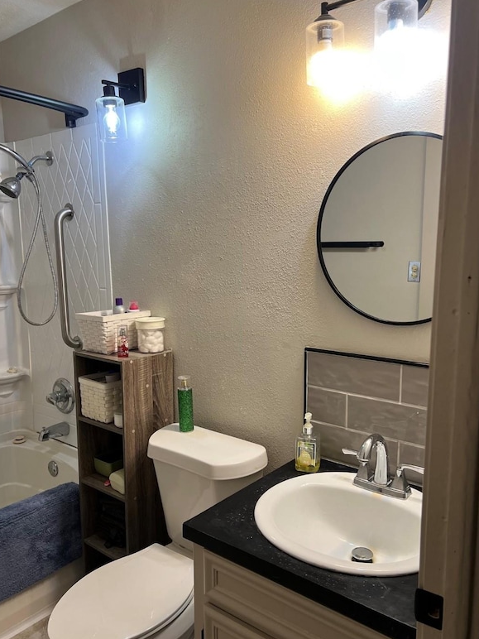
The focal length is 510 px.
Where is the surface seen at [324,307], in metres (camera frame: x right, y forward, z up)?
(0.26, 1.59, 0.04)

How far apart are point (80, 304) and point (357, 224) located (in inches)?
57.1

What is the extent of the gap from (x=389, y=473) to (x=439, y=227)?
946 millimetres

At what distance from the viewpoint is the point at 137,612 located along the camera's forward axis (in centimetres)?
149

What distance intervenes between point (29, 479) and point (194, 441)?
133cm

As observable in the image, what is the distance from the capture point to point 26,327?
2756mm

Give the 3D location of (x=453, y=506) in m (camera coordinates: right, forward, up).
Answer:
(0.28, 0.67, -0.25)

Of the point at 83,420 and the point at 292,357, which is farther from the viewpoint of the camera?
the point at 83,420

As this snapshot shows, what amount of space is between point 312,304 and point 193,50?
101cm

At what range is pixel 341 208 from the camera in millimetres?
1509

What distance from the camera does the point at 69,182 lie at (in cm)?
239

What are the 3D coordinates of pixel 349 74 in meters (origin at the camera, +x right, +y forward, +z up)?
(0.31, 1.45, 0.69)

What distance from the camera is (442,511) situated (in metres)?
0.68

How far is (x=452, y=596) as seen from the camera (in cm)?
68

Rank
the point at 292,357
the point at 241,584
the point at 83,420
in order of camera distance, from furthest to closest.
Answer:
the point at 83,420 → the point at 292,357 → the point at 241,584

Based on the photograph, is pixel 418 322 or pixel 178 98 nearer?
pixel 418 322

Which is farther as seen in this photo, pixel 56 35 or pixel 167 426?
pixel 56 35

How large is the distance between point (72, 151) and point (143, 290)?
76 cm

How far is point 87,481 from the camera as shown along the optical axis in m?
2.06

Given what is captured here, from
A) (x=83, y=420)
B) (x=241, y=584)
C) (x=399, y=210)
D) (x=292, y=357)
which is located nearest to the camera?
(x=241, y=584)

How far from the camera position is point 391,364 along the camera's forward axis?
1447mm

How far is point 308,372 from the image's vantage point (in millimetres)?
1626

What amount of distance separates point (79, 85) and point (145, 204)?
69cm
